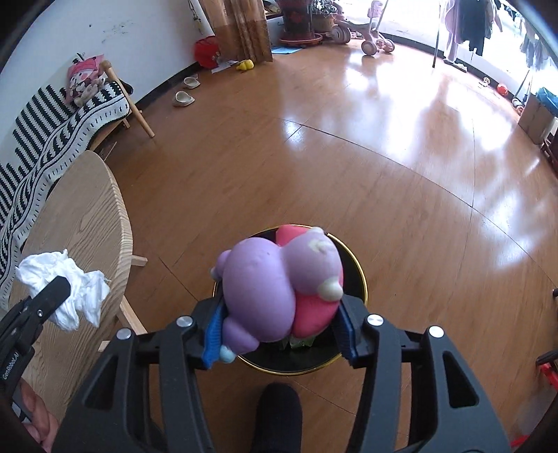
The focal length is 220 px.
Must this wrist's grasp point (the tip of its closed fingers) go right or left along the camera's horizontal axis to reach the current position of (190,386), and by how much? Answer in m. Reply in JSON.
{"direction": "left", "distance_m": 0.028}

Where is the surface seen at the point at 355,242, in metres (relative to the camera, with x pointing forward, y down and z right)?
(0.603, 0.041, 0.222)

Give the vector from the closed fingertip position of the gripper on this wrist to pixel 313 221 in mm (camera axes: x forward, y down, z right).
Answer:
(526, -58, 100)

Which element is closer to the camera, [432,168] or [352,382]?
[352,382]

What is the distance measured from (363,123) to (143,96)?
190.5 centimetres

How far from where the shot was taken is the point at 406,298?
19.68 inches

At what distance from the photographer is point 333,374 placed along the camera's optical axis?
444mm

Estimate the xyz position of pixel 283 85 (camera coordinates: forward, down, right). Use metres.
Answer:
(1.113, -0.883, 0.021)

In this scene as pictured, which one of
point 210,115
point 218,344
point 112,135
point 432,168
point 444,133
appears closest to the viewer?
point 218,344

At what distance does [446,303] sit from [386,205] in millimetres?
379

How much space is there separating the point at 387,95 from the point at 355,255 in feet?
3.296

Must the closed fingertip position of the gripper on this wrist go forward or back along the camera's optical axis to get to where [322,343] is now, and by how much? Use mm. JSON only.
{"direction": "forward", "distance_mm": 299}

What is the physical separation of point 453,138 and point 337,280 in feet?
3.840

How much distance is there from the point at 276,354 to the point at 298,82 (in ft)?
4.550

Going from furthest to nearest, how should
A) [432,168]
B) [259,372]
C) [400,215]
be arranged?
1. [432,168]
2. [400,215]
3. [259,372]

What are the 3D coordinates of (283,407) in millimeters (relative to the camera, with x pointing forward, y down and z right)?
(350, 395, 7)

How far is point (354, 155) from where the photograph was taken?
757mm

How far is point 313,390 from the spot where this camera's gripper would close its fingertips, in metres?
0.492

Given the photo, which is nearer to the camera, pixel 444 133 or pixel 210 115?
pixel 444 133

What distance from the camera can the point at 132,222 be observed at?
79.8cm

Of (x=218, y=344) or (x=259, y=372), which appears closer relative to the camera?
(x=218, y=344)

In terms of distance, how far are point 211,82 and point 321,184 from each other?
140.0cm

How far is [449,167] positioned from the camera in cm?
66.8

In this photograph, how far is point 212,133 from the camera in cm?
97.3

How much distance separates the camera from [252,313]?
0.081 m

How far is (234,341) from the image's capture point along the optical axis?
0.082 metres

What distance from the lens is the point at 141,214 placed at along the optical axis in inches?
31.72
